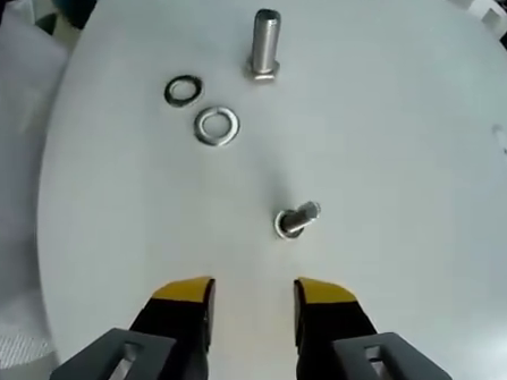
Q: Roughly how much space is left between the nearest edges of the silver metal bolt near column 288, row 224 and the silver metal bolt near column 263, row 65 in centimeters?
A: 11
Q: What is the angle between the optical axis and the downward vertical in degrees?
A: 16
